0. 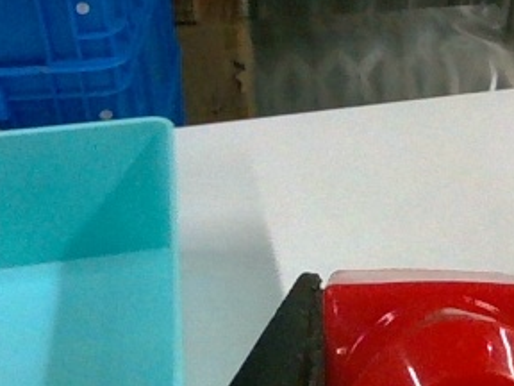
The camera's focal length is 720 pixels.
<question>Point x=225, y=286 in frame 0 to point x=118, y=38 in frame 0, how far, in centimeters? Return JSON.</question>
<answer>{"estimate_cm": 30.9}</answer>
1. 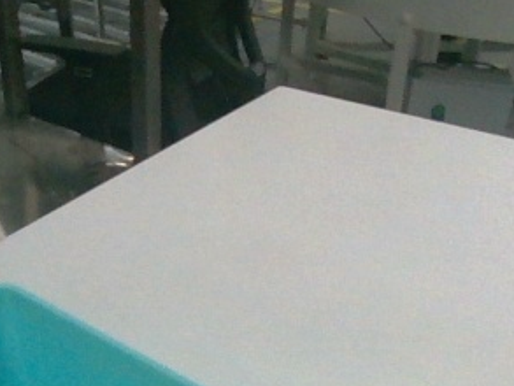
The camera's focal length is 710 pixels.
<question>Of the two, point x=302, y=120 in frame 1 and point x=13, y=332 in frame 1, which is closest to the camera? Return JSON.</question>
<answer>{"estimate": "point x=13, y=332 in frame 1"}</answer>
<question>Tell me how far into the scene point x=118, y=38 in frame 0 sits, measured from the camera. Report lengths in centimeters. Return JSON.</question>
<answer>{"estimate_cm": 68.4}</answer>
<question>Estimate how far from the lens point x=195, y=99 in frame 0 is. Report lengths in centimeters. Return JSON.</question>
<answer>{"estimate_cm": 115.5}</answer>
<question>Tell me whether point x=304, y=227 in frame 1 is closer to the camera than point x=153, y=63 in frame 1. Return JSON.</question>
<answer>{"estimate": true}</answer>
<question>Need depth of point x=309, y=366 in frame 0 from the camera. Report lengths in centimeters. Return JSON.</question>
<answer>{"estimate_cm": 8.1}</answer>
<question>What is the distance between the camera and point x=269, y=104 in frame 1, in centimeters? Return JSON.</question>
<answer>{"estimate_cm": 91.6}</answer>
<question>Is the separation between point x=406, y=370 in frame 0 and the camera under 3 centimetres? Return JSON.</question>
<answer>{"estimate": false}</answer>
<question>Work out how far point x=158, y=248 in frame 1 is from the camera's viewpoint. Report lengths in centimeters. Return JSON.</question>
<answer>{"estimate_cm": 60.5}</answer>
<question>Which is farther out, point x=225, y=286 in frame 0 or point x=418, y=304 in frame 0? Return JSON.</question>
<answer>{"estimate": "point x=225, y=286 in frame 0"}</answer>
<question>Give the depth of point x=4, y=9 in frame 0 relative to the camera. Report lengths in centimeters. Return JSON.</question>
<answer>{"estimate_cm": 65.0}</answer>
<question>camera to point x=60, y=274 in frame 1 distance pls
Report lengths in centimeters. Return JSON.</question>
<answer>{"estimate_cm": 56.0}</answer>
